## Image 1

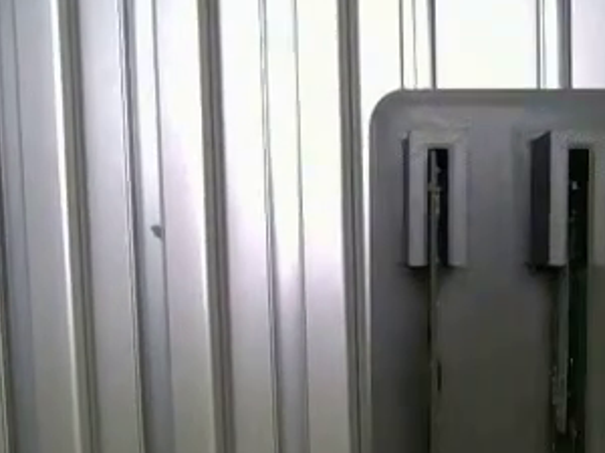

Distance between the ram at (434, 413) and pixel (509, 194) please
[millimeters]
66 millimetres
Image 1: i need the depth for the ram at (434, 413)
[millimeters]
219 millimetres
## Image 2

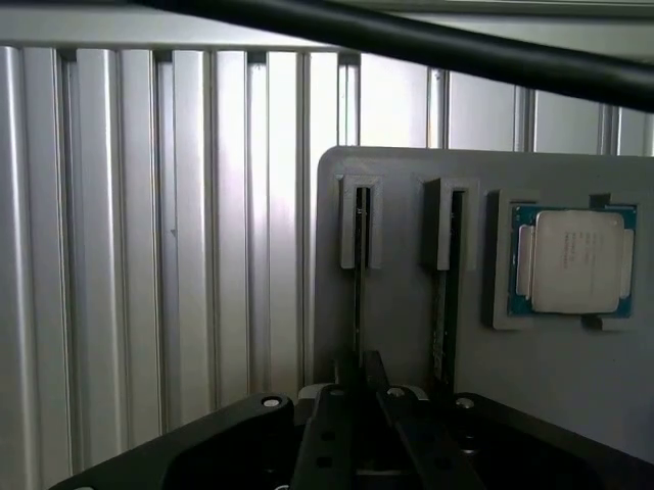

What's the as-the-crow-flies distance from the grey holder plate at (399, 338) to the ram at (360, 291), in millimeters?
29 millimetres
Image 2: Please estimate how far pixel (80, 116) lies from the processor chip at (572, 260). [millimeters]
216 millimetres
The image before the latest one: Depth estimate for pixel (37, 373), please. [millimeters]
238 millimetres
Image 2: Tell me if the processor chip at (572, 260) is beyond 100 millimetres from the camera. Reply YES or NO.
YES
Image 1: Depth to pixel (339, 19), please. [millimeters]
238 millimetres
